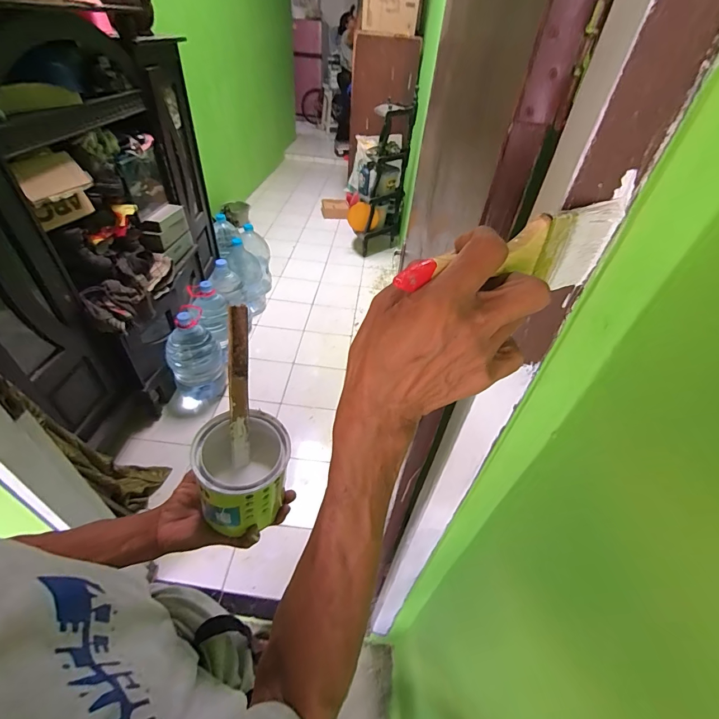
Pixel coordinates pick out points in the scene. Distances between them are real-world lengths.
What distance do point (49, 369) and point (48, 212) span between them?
524 mm

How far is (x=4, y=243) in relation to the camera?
1.128m

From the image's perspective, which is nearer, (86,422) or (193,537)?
(193,537)

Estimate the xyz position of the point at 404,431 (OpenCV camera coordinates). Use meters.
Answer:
(0.029, 0.047, 0.237)

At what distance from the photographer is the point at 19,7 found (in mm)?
1028

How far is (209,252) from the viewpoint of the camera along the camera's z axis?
2407 mm

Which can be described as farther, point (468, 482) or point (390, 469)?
point (468, 482)

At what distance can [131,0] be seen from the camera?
1567 millimetres

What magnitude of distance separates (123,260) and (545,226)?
5.716 ft

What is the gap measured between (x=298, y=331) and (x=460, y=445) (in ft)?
6.720

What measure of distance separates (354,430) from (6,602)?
222 millimetres

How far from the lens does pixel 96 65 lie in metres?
1.395

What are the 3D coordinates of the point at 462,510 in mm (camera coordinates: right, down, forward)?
(162, 237, 573)

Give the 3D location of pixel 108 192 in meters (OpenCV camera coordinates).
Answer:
(-1.039, -0.691, 1.511)

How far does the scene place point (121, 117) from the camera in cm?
153.2

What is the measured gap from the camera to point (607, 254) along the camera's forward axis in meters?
0.285

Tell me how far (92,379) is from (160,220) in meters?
0.828

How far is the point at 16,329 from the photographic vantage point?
1147 millimetres

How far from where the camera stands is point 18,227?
44.72 inches

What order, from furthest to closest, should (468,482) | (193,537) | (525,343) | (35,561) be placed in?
(468,482)
(193,537)
(525,343)
(35,561)

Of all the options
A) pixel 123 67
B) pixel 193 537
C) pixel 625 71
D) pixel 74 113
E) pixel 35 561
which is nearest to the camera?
pixel 625 71

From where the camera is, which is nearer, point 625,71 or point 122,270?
point 625,71
